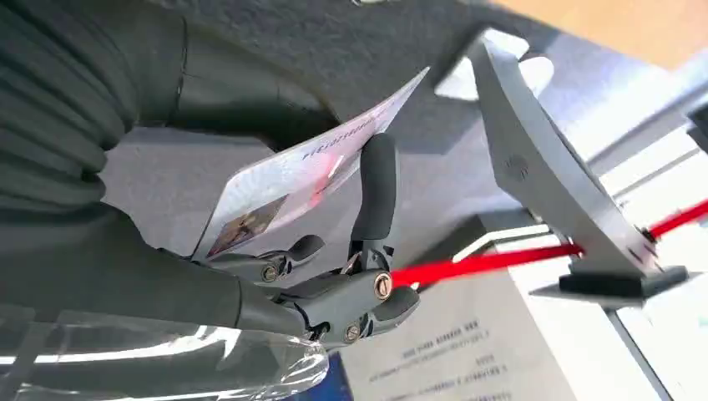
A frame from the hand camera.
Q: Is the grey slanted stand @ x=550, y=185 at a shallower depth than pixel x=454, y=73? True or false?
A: True.
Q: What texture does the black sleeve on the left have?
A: It has ribbed, bellows-like folds.
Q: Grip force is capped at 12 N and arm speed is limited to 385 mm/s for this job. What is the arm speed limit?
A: 385 mm/s
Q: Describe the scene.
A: A dark robotic hand with a ribbed black sleeve is next to a thin, pale card with a picture on it. A red rod or strap runs to a grey slanted piece on the right, and a pale surface with printed text lies below. Clear plastic shows at the lower left, and the background is blurry grey flooring with a bright area to the right.
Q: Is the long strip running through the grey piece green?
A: No, the long strip is red.
